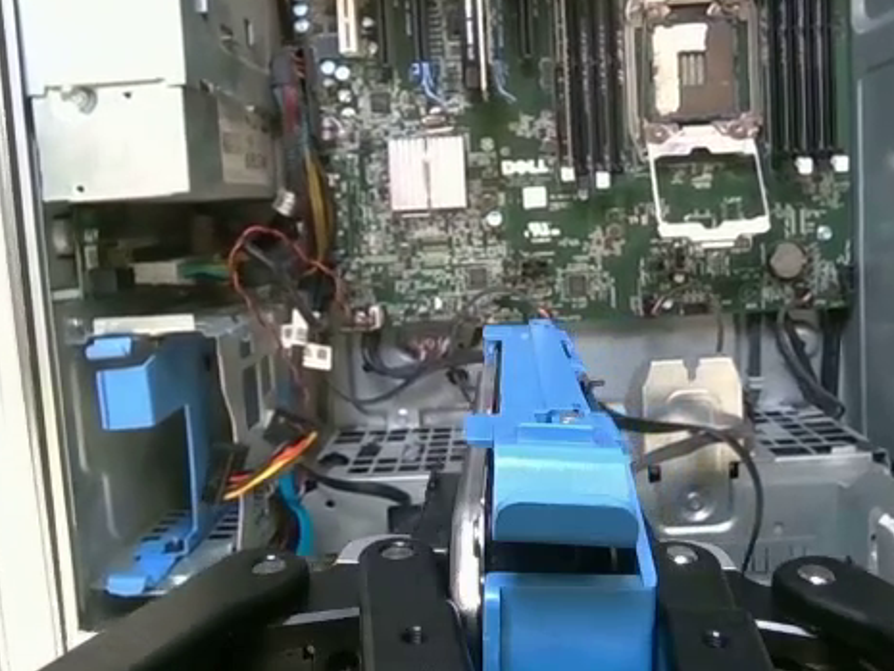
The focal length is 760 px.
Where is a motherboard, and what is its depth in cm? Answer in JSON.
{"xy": [571, 31], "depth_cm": 44.1}
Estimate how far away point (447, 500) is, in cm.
12.9
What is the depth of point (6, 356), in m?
0.491
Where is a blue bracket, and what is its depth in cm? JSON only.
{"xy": [564, 479], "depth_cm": 10.6}
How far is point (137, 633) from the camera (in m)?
0.092
